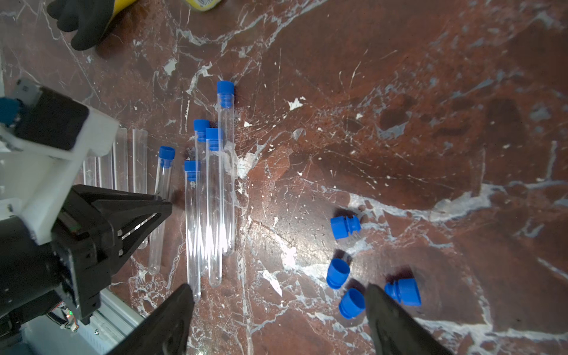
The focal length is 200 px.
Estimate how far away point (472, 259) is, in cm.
13.0
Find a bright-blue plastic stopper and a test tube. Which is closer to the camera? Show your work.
Bright-blue plastic stopper: at (344, 224), depth: about 14.9 cm
Test tube: at (190, 165), depth: about 21.1 cm
Depths: 14.9 < 21.1
Answer: bright-blue plastic stopper
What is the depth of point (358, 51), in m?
0.144
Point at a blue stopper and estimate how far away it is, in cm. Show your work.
Pixel: (352, 305)
Edge pixels: (341, 314), (362, 294)
Span in pixels = sqrt((362 - 341)^2 + (314 - 294)^2) = 29 px
Real span: about 2.2 cm
Distance = focal length * real span / span in pixels = 200 * 2.2 / 29 = 15.2 cm
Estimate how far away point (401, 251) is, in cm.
14.7
